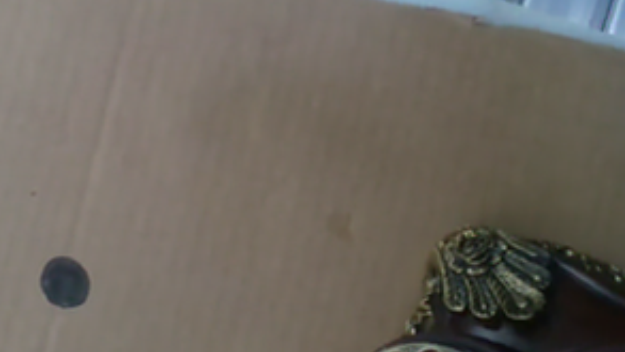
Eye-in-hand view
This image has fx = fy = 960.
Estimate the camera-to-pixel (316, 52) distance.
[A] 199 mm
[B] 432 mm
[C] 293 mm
B
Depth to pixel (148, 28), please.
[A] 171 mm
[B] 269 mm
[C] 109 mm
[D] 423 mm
D
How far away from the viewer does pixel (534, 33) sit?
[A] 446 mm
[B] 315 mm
A
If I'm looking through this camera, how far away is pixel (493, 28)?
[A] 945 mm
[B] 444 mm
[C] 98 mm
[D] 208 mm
B
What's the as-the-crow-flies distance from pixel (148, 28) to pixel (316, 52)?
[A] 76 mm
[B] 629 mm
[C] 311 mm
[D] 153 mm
A
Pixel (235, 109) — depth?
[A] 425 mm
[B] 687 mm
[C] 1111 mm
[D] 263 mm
A
